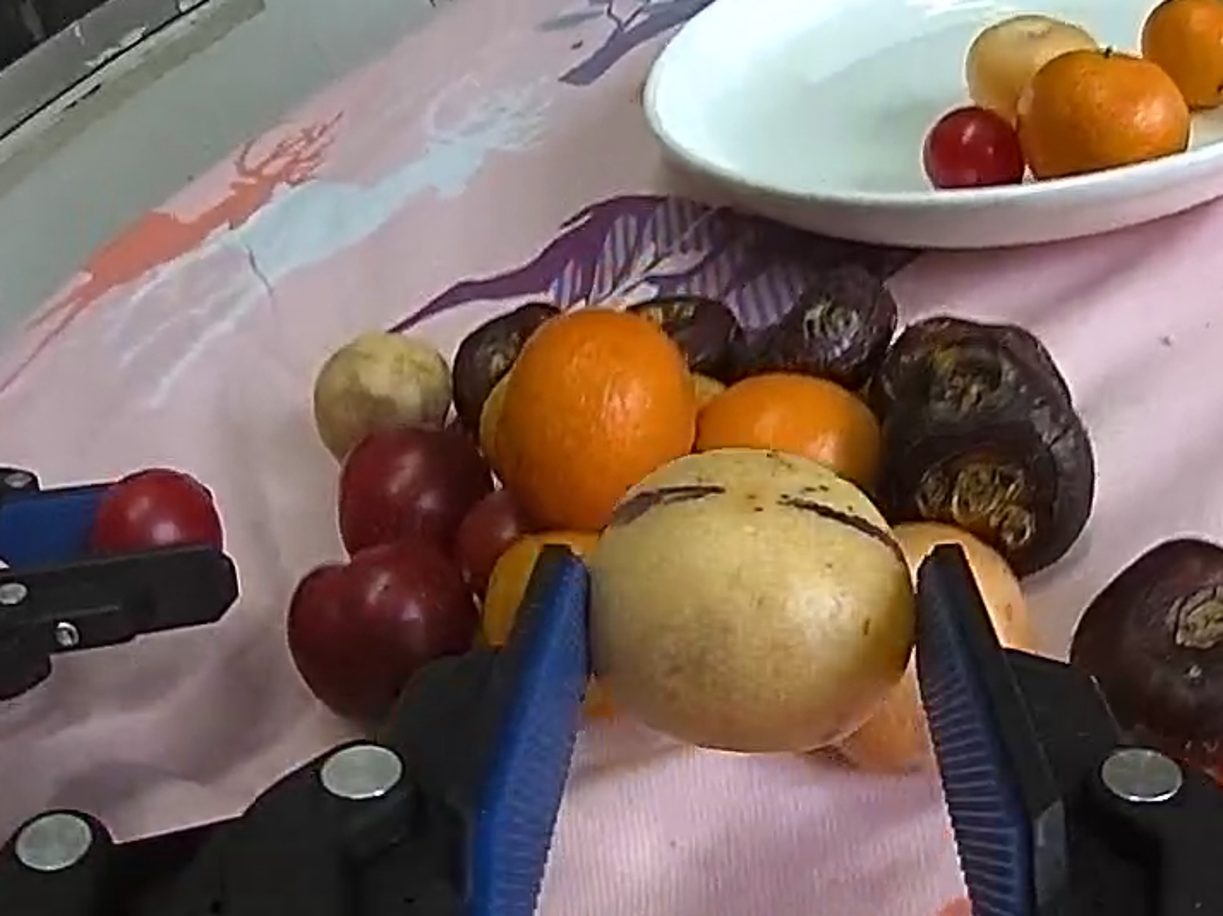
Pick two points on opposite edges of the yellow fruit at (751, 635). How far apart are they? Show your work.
Real size: about 3.7 cm
Edge pixels: (751, 445), (751, 753)
Apparent size = 753 - 445 = 308 px
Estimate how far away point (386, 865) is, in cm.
7.0
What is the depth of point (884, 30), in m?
0.420
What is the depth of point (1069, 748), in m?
0.081
